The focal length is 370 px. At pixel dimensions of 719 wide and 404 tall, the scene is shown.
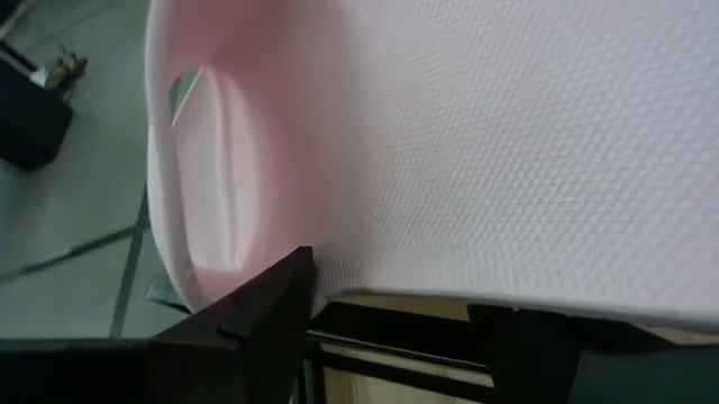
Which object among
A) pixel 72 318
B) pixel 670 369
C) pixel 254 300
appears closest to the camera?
pixel 670 369

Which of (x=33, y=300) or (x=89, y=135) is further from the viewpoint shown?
(x=89, y=135)

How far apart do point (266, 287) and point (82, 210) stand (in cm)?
256.5

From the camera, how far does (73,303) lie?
172.1cm

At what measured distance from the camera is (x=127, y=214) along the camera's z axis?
1.93m

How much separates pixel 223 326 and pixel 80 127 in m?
3.31

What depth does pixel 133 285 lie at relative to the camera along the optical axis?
1.64 metres

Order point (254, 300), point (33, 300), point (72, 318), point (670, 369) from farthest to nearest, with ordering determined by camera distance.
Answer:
point (33, 300)
point (72, 318)
point (254, 300)
point (670, 369)

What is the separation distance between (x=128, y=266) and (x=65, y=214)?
2.603 feet

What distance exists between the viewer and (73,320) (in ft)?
5.46

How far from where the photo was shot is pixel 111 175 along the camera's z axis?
7.116ft

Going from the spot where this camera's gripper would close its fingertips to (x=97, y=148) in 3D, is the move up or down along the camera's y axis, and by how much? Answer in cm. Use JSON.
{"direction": "up", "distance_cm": 39.2}

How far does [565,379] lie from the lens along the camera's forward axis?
0.06 m

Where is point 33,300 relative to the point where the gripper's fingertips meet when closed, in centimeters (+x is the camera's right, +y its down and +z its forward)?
(-168.3, 46.6, 172.4)

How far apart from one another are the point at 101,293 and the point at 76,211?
709mm

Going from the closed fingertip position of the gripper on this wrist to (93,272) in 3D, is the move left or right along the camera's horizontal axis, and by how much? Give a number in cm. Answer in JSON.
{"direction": "left", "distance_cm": 134.1}

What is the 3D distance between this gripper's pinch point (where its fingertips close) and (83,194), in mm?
2664

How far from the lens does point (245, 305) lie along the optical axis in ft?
0.23

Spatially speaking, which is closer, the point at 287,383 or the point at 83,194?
the point at 287,383

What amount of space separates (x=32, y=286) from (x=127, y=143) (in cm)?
94.6

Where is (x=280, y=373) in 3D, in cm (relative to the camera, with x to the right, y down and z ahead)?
(-1.7, 3.4, 7.4)

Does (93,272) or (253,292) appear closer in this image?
(253,292)

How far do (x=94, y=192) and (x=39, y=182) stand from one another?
0.64m

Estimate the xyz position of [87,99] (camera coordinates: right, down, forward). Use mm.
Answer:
(-2135, -823, 2799)

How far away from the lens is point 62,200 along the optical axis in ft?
7.25

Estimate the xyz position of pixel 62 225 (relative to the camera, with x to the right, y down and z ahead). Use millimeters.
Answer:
(-1731, 116, 2082)

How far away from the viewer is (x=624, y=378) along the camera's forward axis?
50mm
